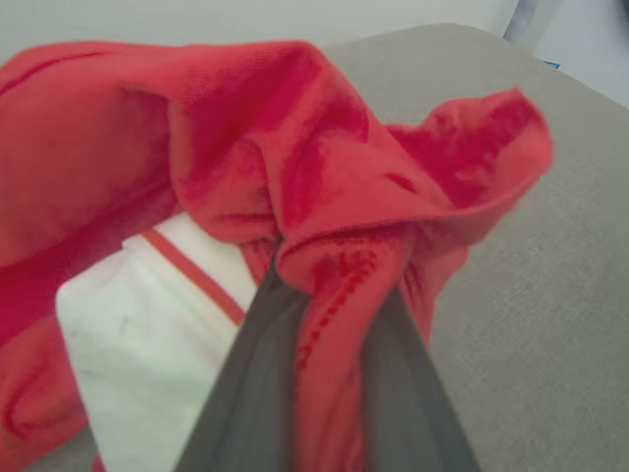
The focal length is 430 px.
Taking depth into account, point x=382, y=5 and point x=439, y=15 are 17.3 cm apart.
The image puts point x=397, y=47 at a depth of 45.0 cm.
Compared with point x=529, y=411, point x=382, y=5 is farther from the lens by 45.7 cm.
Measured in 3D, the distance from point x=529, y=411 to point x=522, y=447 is 1.8 cm.
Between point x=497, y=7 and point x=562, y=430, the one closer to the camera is point x=562, y=430.
